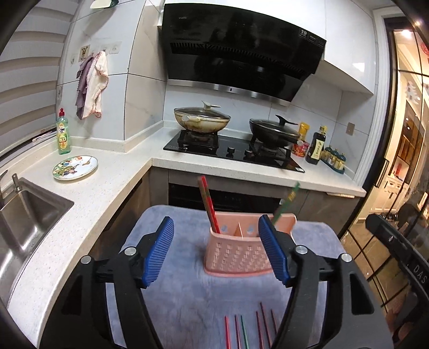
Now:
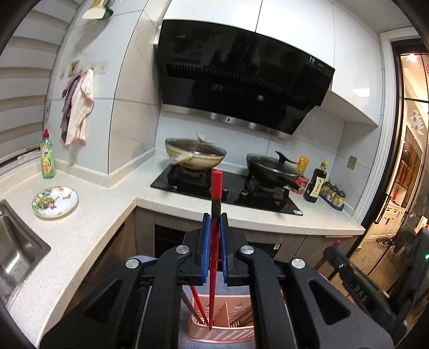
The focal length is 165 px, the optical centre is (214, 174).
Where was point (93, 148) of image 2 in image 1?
[108, 120]
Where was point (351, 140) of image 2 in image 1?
[349, 108]
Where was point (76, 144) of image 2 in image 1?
[92, 117]
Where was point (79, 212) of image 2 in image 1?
[99, 172]
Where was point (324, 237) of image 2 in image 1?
[325, 194]
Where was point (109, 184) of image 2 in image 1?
[125, 149]
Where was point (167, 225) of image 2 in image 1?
[180, 182]
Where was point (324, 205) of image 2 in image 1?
[326, 168]
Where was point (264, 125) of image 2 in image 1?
[265, 94]
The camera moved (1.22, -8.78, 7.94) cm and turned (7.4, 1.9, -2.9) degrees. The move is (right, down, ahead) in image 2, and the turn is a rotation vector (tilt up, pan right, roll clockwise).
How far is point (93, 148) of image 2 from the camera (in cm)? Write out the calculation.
In image 1: (108, 120)
Lens distortion: too large to triangulate
Estimated depth ≈ 53.6 cm
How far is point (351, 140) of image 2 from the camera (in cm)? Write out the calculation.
In image 1: (349, 108)
Lens distortion: too large to triangulate
Estimated depth ≈ 95.8 cm
